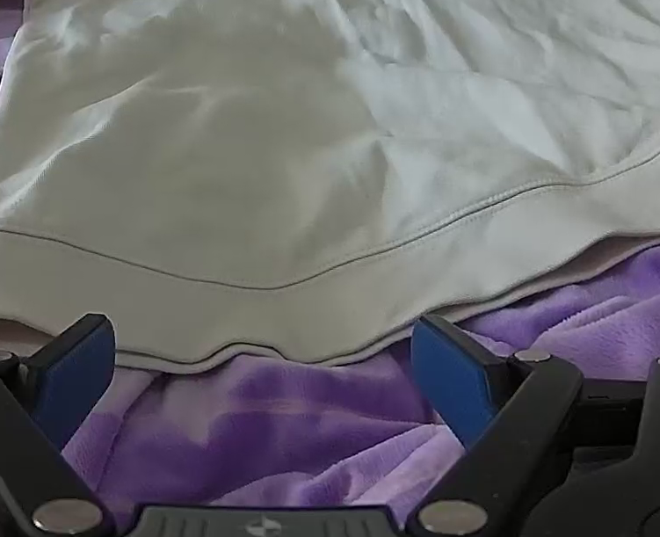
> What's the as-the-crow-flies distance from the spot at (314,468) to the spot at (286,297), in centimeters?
8.0 cm
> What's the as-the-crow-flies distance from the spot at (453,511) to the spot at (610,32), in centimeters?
42.0 cm
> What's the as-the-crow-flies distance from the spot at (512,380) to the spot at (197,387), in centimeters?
14.5 cm
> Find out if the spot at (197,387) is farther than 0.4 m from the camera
no
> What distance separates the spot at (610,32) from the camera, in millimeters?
400 mm
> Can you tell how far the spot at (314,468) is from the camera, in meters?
0.219 m
